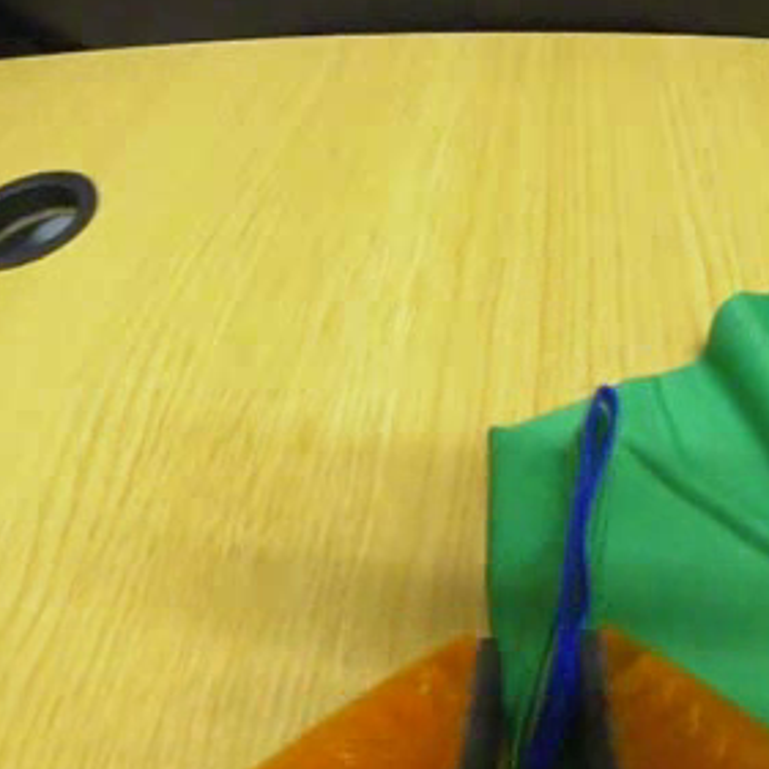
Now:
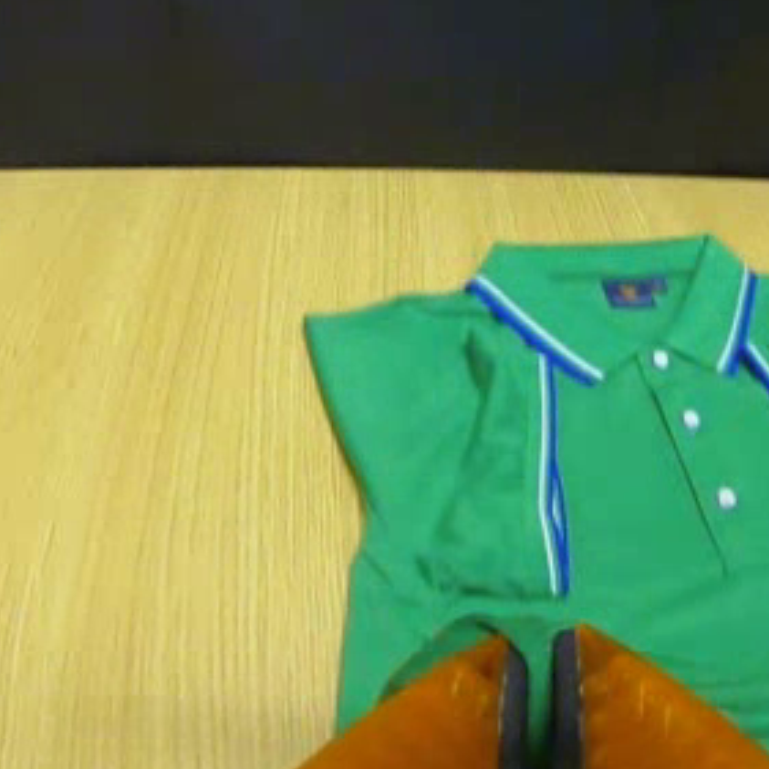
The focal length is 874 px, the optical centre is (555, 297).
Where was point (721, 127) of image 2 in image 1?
out of view
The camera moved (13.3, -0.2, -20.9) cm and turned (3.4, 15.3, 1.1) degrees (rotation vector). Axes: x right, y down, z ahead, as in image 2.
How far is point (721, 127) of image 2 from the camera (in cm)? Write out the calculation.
Same point in image 1: out of view, so can't triangulate
Depth by eye ≈ 61.5 cm
